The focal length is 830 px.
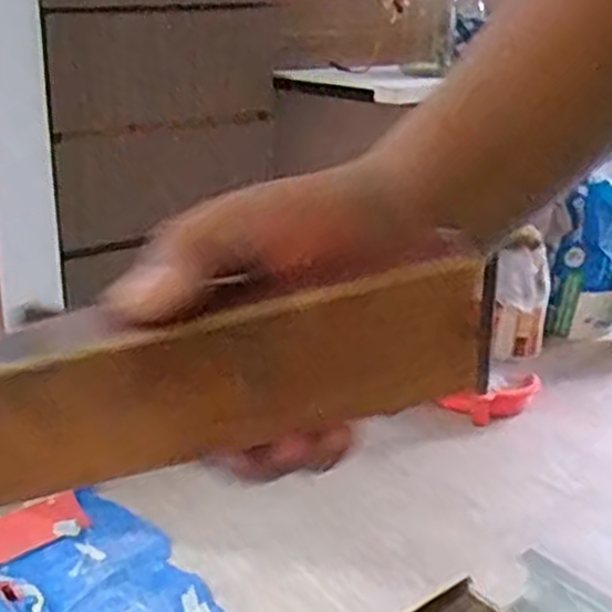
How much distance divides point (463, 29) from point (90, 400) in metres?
1.623

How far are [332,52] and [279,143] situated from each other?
0.220 m

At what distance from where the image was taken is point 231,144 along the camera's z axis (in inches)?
65.81

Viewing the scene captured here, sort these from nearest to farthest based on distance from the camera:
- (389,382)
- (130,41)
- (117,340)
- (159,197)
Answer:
(117,340)
(389,382)
(130,41)
(159,197)

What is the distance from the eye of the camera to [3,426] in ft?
0.819

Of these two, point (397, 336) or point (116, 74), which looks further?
point (116, 74)

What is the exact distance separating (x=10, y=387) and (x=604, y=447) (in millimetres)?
2262

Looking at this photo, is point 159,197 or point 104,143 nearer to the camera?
point 104,143

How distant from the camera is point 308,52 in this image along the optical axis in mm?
1669

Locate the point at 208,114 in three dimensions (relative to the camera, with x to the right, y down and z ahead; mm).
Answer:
(-189, -372, 1571)

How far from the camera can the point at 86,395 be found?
251 mm

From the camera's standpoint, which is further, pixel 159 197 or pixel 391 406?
pixel 159 197

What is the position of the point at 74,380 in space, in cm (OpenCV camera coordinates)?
(-6.9, 2.2, 24.8)

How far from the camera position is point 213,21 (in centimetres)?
152.2

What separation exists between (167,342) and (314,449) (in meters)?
0.068

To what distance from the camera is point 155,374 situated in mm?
253

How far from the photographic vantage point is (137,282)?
0.255 m

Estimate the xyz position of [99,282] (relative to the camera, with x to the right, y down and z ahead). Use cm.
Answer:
(-38.8, -4.5, 153.5)

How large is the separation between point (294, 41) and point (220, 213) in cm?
147.0

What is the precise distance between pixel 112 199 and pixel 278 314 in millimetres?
1287

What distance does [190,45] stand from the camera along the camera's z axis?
1.486m

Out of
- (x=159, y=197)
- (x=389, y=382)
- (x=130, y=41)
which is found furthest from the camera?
(x=159, y=197)

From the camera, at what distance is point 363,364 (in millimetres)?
271
